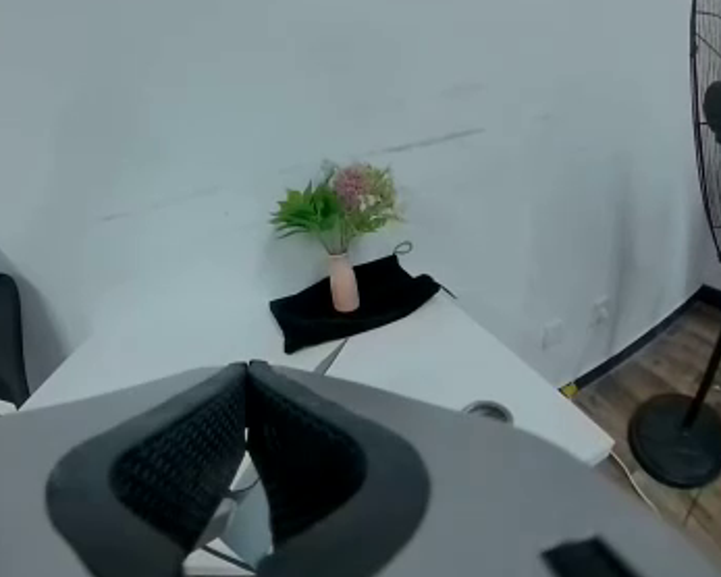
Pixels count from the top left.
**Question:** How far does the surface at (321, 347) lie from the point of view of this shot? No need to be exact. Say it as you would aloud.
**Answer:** Fifty-eight centimetres.

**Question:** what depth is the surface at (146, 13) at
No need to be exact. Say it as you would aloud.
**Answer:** Forty centimetres.

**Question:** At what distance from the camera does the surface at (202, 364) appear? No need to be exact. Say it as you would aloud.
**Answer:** Fifty-five centimetres.

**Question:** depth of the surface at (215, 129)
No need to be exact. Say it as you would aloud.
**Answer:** Fifty-six centimetres.

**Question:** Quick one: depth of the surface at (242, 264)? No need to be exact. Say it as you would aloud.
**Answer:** Seventy centimetres.

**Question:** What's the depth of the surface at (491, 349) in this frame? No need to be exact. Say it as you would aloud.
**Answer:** Fifty-one centimetres.

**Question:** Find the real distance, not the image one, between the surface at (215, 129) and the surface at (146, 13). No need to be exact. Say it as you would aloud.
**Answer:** Thirty-four centimetres.

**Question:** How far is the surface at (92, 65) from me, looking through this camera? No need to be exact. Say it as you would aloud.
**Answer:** Forty-one centimetres.

